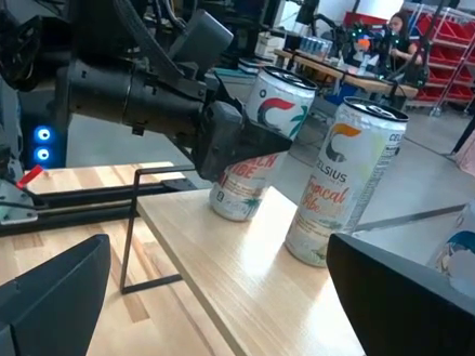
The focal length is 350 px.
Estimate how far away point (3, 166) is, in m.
0.47
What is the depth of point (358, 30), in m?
3.08
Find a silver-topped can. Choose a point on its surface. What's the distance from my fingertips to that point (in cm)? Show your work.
Where the fingertips would meet: at (228, 252), depth ~ 10.9 cm
Silver-topped can: at (360, 146), depth ~ 28.3 cm
Forward = object depth - fingertip depth = 28.3 - 10.9 = 17.4 cm
Right of the fingertips ~ 12.4 cm
Down from the fingertips ~ -5.5 cm
Distance = sqrt(forward**2 + right**2 + down**2) = sqrt(17.4**2 + 12.4**2 + (-5.5)**2) = 22.1 cm
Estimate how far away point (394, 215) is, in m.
2.68
